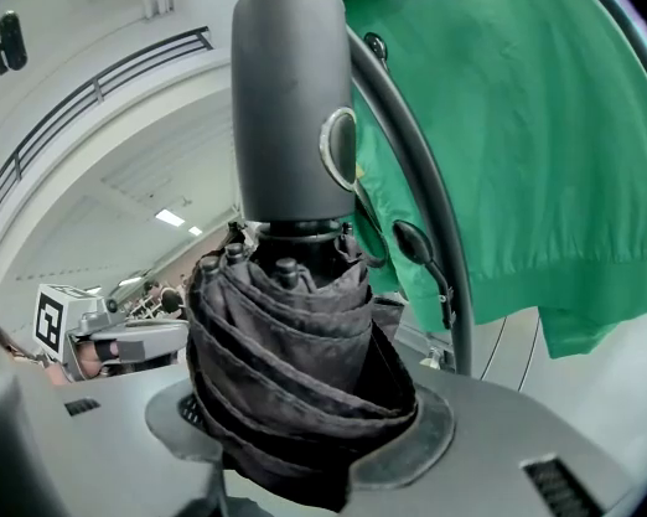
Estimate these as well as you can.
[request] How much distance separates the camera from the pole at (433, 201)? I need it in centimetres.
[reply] 12.1 cm.
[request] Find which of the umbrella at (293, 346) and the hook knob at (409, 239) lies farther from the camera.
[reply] The hook knob.
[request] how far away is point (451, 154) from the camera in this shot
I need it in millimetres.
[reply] 180 mm.
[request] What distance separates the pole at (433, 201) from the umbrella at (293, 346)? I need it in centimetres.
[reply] 12.8 cm.
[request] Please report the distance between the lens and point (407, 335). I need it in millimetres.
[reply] 1103 mm.
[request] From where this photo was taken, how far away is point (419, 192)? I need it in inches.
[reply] 4.9 in.
